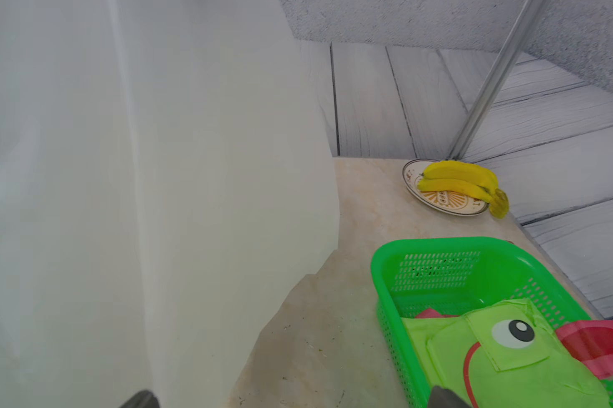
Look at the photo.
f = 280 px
1. Give me the side offset to the bright green basket at (x=420, y=246), measured from the fingertips. Round it.
Seen from the wrist camera, the bright green basket at (x=420, y=246) is offset from the fingertips by 18 cm right.
2. I'd like the distance from the camera to the bright green basket at (x=420, y=246). Round it.
The distance from the camera to the bright green basket at (x=420, y=246) is 40 cm.
